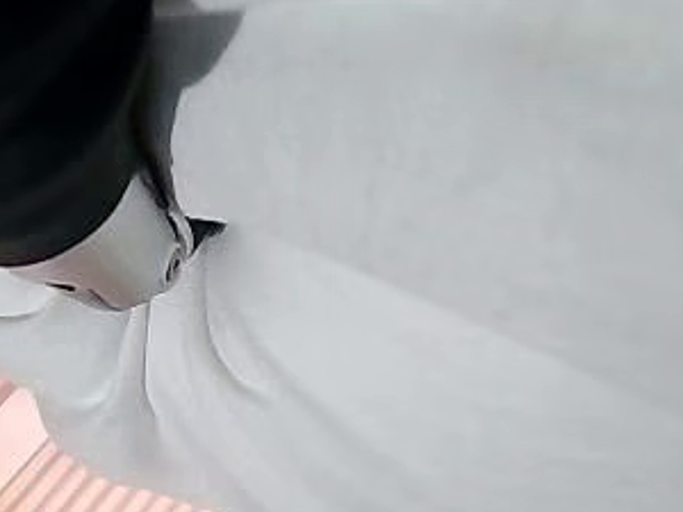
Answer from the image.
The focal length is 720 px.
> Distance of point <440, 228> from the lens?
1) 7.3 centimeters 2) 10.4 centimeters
1)
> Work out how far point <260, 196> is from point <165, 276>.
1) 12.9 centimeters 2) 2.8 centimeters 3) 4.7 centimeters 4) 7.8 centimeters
2)
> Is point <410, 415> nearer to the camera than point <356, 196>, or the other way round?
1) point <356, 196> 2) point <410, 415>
1)
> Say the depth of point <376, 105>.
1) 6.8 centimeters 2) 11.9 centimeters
1)
